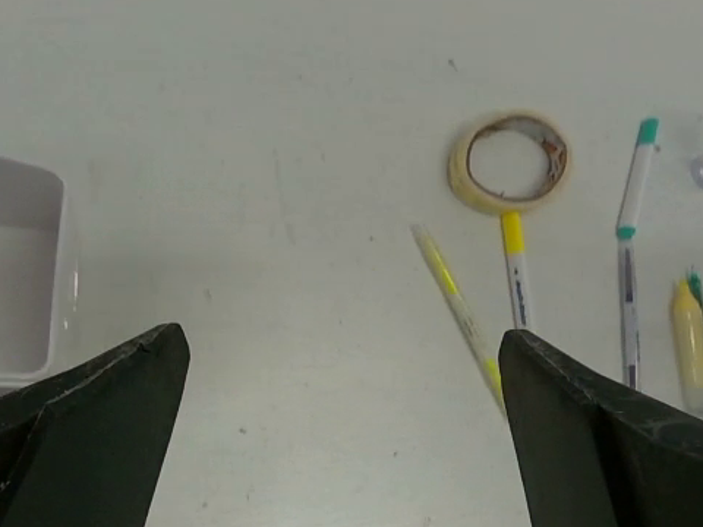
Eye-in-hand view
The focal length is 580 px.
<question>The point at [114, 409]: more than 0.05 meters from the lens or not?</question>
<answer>yes</answer>
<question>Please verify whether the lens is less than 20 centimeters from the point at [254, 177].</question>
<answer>no</answer>
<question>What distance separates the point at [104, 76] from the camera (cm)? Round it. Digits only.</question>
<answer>35</answer>
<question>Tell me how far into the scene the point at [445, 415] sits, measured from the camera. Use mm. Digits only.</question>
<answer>368</answer>
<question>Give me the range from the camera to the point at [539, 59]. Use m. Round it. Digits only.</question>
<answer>0.48</answer>
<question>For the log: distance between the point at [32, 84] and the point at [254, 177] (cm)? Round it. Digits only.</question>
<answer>14</answer>
